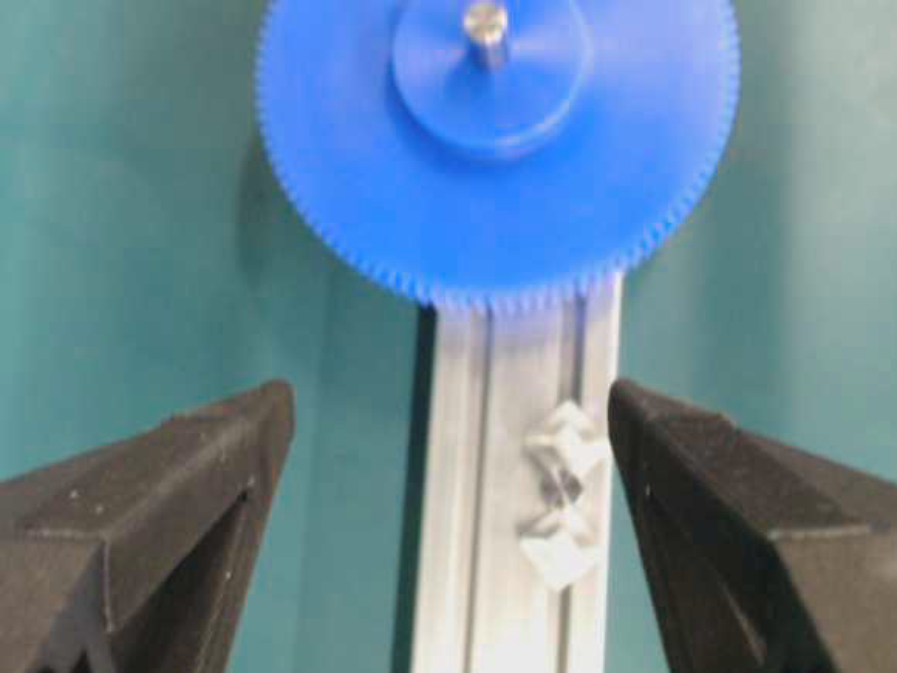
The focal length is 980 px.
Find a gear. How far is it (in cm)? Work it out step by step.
Location: (514, 174)
Edges: (269, 156), (719, 156)
Span in pixels = 719 − 269 = 450 px
Actual span ≈ 14.4 cm
Distance from the camera = focal length × actual span / span in pixels = 980 × 14.4 / 450 = 31.4 cm
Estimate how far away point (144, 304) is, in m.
0.365
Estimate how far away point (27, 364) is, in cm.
36.3
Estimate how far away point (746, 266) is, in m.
0.349
